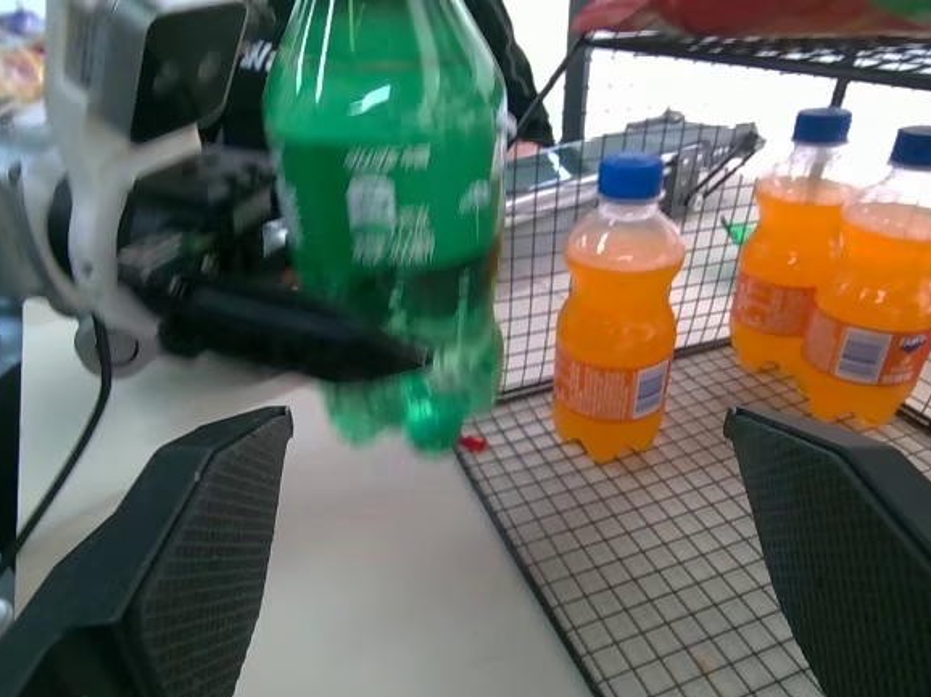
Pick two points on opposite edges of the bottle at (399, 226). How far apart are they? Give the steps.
Actual span ~ 5.8 cm
Endpoints: (287, 226), (501, 226)
Span in the image = 501 - 287 = 214 px
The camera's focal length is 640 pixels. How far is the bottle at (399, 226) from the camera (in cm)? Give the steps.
Depth = focal length * actual span / span in the image = 640 * 5.8 / 214 = 17.3 cm
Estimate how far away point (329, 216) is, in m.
0.16
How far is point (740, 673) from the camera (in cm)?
24.4
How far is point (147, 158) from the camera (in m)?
0.20
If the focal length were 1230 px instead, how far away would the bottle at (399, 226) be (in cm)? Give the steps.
Depth = focal length * actual span / span in the image = 1230 * 5.8 / 214 = 33.3 cm
